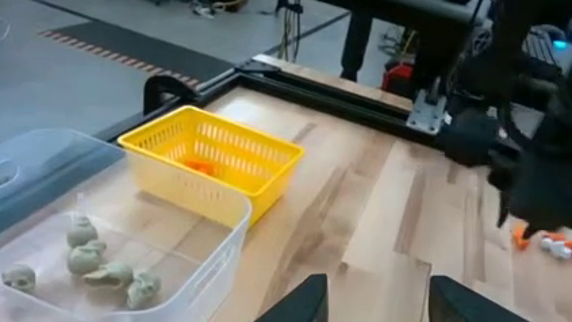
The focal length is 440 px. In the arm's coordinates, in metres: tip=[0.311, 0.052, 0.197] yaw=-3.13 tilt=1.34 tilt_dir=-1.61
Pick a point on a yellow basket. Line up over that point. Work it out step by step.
Yellow basket: at (248, 160)
Where the gripper would land: below the picture
Gap right in the picture ≈ -0.084 m
Gap up in the picture ≈ 0.365 m
Picture right, in the arm's axes = (cos(yaw), sin(yaw)) = (cos(-3.13), sin(-3.13)) = (-1.000, -0.012)
Picture up, in the arm's axes = (-sin(yaw), cos(yaw)) = (0.012, -1.000)
Move = gap right × picture right + gap up × picture up = -0.084 × (-1.000, -0.012) + 0.365 × (0.012, -1.000) = (0.088, -0.364) m
Goal = tip + move = (0.311, 0.052) + (0.088, -0.364) = (0.399, -0.312) m
Distance to move = √(0.088² + (-0.364)²) = 0.374 m
Lined up to begin with (within 0.02 m)? 0.374 ≥ 0.02, so no
